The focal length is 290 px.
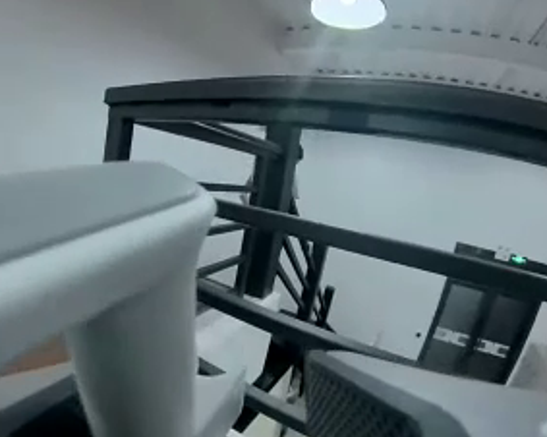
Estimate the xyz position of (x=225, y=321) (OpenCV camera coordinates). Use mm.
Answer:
(-228, 515, 1385)

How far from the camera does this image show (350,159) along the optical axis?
5626 mm

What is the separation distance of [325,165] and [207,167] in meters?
3.18

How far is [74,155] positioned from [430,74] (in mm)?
5616

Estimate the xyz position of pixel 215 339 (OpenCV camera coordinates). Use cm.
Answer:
(-24.6, 54.4, 123.0)

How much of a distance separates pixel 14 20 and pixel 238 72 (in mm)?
2524

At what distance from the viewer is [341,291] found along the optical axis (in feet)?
19.15

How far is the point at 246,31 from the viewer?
3238 mm

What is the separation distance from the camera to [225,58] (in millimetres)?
3021

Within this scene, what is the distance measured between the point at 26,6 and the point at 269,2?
120.21 inches

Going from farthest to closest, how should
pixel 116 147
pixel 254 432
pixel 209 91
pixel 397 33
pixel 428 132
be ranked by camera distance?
pixel 397 33 → pixel 254 432 → pixel 116 147 → pixel 209 91 → pixel 428 132

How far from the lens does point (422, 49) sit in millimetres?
3462

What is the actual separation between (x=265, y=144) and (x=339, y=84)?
103.0cm

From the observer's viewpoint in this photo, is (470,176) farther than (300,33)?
Yes

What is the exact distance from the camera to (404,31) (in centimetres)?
349.4

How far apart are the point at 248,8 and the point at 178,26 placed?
1.32 meters

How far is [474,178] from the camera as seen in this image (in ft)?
16.01

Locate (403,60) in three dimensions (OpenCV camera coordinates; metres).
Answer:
(2.231, -2.582, 4.499)

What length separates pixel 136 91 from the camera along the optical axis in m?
0.60

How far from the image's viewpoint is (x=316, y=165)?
586.6 centimetres

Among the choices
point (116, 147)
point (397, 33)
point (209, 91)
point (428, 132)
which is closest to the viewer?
point (428, 132)

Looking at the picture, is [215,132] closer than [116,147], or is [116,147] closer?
[116,147]

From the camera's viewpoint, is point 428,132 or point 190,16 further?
point 190,16
